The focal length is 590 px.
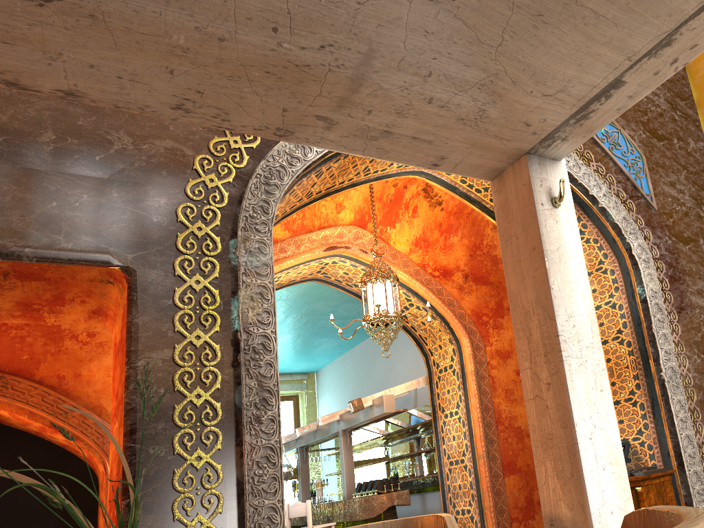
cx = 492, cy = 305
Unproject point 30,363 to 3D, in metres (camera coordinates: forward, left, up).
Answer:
(5.51, 4.34, -0.54)

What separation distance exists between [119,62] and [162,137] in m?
2.42

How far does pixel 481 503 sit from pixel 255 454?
5086 mm

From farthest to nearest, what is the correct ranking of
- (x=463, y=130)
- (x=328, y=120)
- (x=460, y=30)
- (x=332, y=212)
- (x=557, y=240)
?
1. (x=332, y=212)
2. (x=557, y=240)
3. (x=463, y=130)
4. (x=328, y=120)
5. (x=460, y=30)

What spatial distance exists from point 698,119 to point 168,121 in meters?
6.41

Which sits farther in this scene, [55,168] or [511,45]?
[55,168]

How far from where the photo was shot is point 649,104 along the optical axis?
717 cm

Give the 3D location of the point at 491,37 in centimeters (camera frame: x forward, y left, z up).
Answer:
(175, 2, 80)

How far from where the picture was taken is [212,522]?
3173 millimetres

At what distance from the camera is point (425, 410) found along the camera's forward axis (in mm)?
10303

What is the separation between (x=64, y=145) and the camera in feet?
10.9

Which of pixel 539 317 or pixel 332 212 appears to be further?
pixel 332 212

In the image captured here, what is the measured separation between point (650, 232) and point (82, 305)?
16.8 ft

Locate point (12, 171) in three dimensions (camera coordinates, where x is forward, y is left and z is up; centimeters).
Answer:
(314, 259, 72)

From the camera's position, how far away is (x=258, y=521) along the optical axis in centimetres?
322

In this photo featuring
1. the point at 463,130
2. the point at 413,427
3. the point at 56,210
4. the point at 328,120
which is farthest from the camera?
the point at 413,427

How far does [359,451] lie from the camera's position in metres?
12.5

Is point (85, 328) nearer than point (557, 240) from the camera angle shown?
No

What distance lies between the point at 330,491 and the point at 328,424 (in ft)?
15.0

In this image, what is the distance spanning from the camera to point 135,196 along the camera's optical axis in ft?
11.3

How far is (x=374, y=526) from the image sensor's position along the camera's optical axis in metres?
2.23

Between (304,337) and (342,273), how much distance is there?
12.5ft

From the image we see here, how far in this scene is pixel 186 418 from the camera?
3244 millimetres
